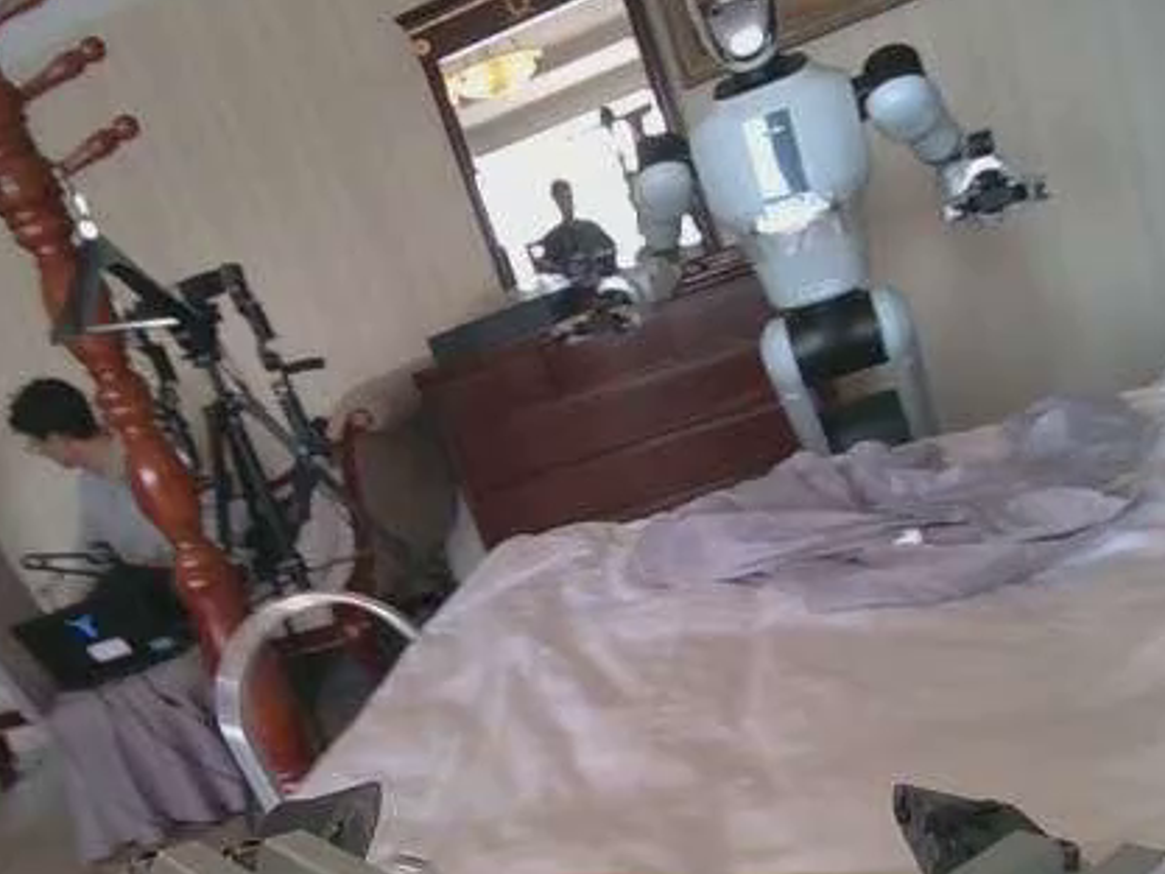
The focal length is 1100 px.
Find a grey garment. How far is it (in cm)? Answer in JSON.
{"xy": [931, 520], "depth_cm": 113.2}
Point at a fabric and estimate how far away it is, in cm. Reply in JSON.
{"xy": [149, 769], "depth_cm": 281.9}
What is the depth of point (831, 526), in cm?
124.5
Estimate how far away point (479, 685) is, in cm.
125.9
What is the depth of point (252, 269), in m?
3.807
